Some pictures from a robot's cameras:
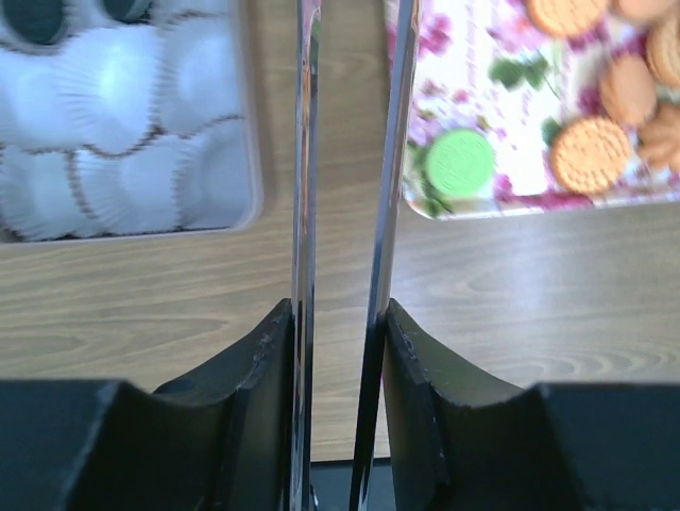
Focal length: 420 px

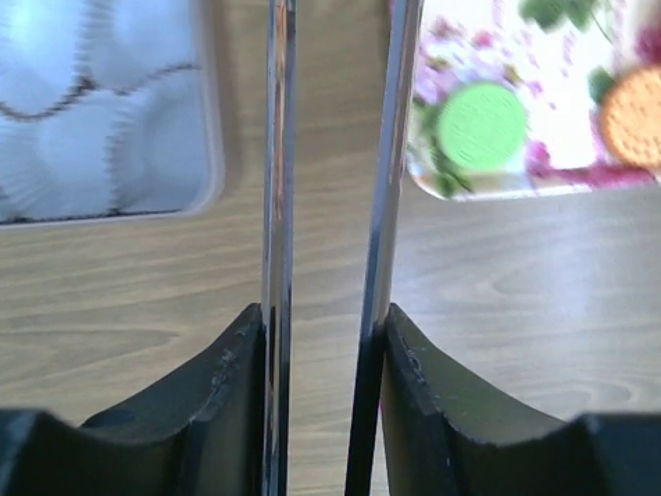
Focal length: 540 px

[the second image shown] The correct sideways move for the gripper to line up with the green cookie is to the right.
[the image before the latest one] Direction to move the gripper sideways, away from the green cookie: left.
